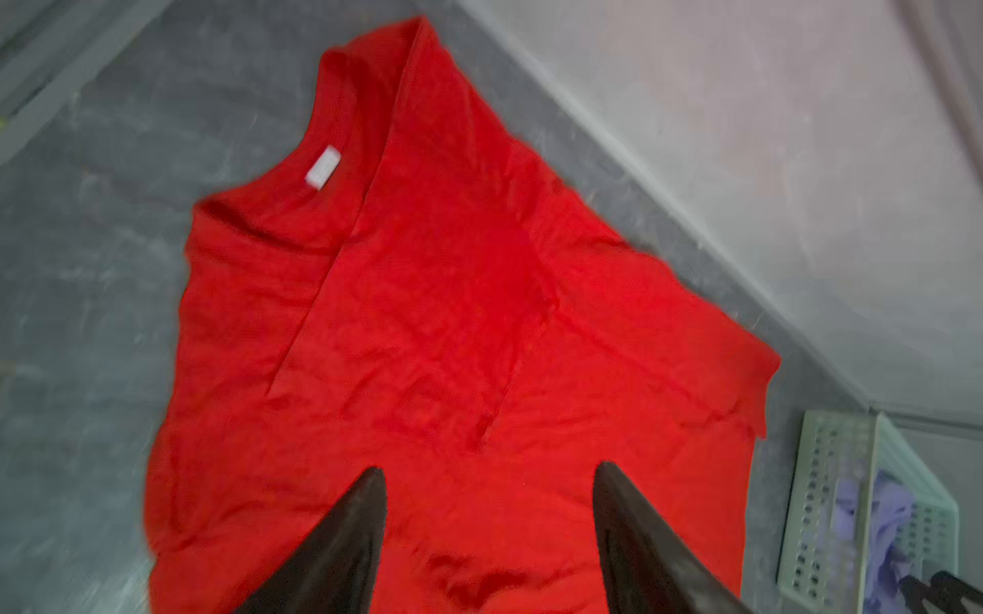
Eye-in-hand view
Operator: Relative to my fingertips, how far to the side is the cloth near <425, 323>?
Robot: 50 mm left
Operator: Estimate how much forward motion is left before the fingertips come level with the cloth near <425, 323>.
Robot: 174 mm
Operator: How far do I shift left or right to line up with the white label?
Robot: 118 mm left
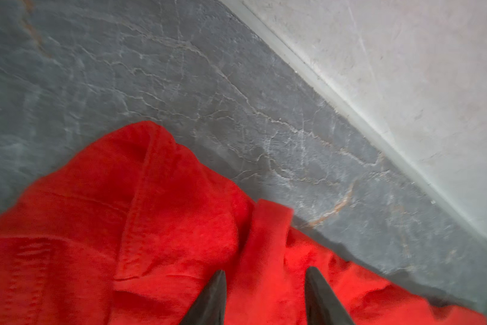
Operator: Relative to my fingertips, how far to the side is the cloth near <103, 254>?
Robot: 83 mm left
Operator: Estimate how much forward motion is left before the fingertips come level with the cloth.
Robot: 13 mm
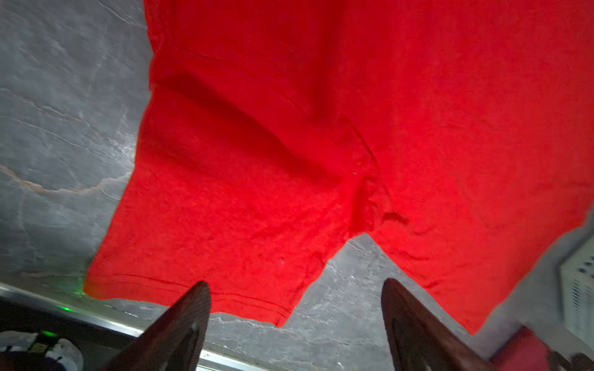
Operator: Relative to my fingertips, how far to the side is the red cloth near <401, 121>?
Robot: 92 mm right
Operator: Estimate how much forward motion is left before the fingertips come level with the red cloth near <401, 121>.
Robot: 118 mm
